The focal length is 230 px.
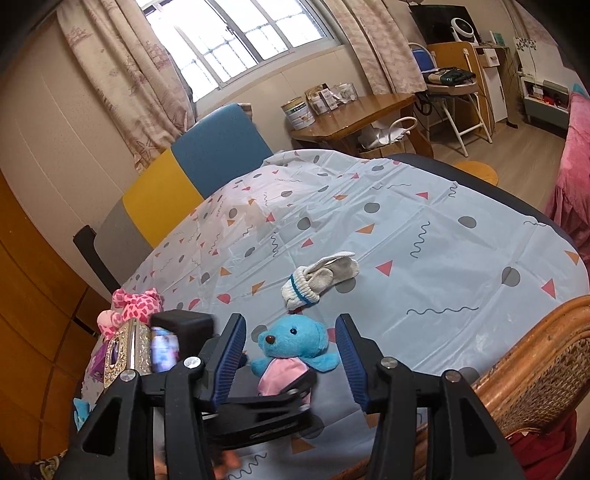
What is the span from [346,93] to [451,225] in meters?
1.215

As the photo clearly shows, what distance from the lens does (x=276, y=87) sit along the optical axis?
3.378ft

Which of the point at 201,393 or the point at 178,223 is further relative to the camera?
the point at 178,223

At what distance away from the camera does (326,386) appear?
0.741 feet

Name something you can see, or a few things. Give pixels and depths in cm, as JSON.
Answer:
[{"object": "gold box", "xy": [128, 352], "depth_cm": 30.8}]

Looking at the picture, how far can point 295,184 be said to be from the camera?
60.1 centimetres

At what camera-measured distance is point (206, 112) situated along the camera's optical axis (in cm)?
103.3

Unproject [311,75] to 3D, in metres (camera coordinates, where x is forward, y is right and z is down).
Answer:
(1.026, 0.129, -1.092)

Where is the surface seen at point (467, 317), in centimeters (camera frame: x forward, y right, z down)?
(18.6, 19.4, 6.5)

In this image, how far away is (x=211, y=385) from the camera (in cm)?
6.6

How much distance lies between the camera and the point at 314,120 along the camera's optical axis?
41.94 inches

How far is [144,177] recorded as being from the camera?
0.904 m

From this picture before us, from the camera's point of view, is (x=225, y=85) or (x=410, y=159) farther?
(x=225, y=85)

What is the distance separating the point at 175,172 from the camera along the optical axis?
906 mm

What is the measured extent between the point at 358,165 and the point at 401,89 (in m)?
0.986

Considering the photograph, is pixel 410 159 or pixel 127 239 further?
pixel 127 239

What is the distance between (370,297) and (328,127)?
0.843m

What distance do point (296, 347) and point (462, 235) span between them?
10.70 inches
